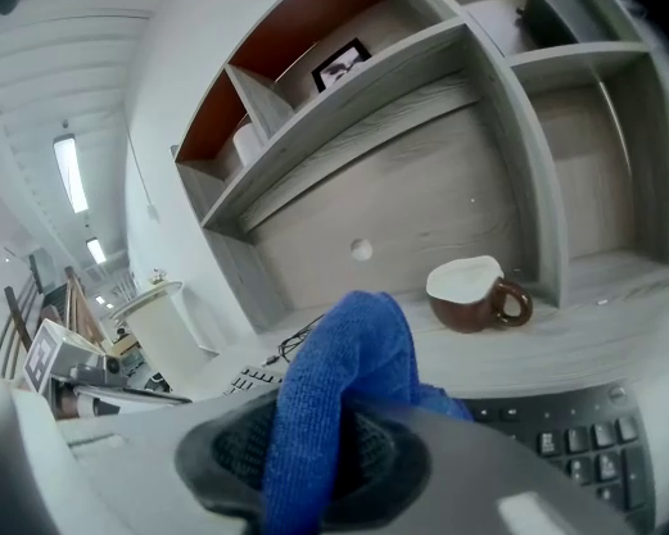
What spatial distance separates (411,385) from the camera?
10.1cm

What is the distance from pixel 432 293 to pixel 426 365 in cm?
8.7

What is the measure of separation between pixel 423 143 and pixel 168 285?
48.86 inches

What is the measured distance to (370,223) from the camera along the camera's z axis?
39.0 centimetres

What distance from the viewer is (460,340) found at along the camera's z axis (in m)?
0.206

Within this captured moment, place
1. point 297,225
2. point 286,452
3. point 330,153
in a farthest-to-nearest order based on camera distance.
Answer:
point 297,225, point 330,153, point 286,452

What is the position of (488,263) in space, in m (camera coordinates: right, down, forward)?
(0.193, -0.009, 0.214)

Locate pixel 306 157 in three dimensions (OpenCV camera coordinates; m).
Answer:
(-0.052, -0.224, 0.365)

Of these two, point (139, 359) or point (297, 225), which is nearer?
point (297, 225)

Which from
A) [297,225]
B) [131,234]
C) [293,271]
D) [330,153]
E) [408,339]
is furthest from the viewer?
[131,234]

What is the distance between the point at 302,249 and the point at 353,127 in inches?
11.60

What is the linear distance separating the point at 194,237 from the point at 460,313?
3.649 feet

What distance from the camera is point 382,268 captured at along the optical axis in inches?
16.23

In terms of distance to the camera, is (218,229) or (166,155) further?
(166,155)

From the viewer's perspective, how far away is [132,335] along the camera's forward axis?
977 millimetres

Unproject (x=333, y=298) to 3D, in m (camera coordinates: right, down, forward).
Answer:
(-0.003, 0.080, 0.499)

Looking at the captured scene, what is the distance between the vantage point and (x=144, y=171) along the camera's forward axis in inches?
37.52

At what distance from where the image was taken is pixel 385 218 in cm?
37.2

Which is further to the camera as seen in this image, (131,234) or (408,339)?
(131,234)

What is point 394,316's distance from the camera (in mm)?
110

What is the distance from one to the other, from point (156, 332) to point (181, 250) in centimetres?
54.2

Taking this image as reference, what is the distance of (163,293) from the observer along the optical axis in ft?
2.665

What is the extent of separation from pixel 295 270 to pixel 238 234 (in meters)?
0.206
